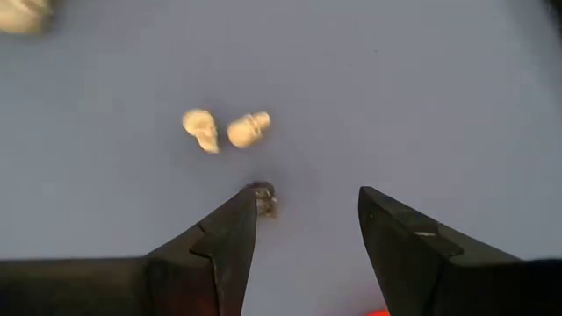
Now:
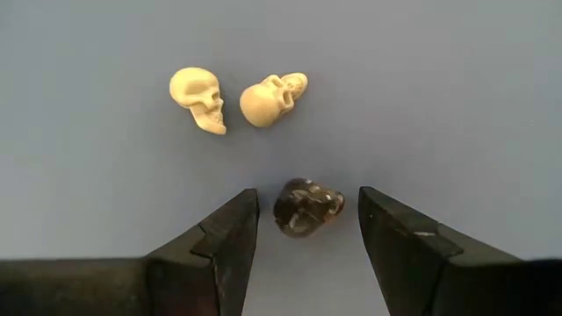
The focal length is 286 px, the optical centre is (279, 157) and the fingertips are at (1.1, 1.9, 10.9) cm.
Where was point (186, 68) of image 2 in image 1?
[192, 110]
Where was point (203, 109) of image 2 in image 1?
[205, 136]
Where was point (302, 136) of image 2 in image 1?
[270, 154]
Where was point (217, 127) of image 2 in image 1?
[213, 148]
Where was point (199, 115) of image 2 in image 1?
[202, 140]
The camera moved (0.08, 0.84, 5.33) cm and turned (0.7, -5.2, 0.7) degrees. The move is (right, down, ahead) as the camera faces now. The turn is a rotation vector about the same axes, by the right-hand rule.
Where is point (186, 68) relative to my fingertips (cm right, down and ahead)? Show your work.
Same point in image 1: (192, 110)
Lens distortion: small
Corrected for the turn = (192, 110) rotated by (-0.7, 5.2, -0.7) degrees = (219, 116)
Parallax in y = 116 − 68 = 48 px
Pixels from centre = 116 − 157 = -41 px
Depth = (focal length × move down − pixels from centre × move ahead) / parallax = (286 × 0.84 − (-41) × 5.33) / 48 = (240.24 − (-218.53)) / 48 = 458.77 / 48 = 9.6 cm
Right of the camera = (x − centre x) × depth / focal length = (186 − 279) × 9.6 / 286 = -3.1 cm
Down from the camera = (y − centre y) × depth / focal length = (68 − 157) × 9.6 / 286 = -3.0 cm
From the fingertips = (right, down, depth) − fingertips = (-3.1, -3.0, 9.6) − (1.1, 1.9, 10.9) = (-4.2, -4.9, -1.3) cm
Between the fingers? no
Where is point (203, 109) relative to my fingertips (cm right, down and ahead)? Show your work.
Same point in image 1: (205, 136)
Lens distortion: small
Corrected for the turn = (205, 136) rotated by (-0.7, 5.2, -0.7) degrees = (232, 141)
Parallax in y = 141 − 109 = 32 px
Pixels from centre = 141 − 157 = -16 px
Depth = (focal length × move down − pixels from centre × move ahead) / parallax = (286 × 0.84 − (-16) × 5.33) / 32 = (240.24 − (-85.28)) / 32 = 325.52 / 32 = 10.2 cm
Right of the camera = (x − centre x) × depth / focal length = (203 − 279) × 10.2 / 286 = -2.7 cm
Down from the camera = (y − centre y) × depth / focal length = (109 − 157) × 10.2 / 286 = -1.7 cm
From the fingertips = (right, down, depth) − fingertips = (-2.7, -1.7, 10.2) − (1.1, 1.9, 10.9) = (-3.8, -3.6, -0.7) cm
Between the fingers? no
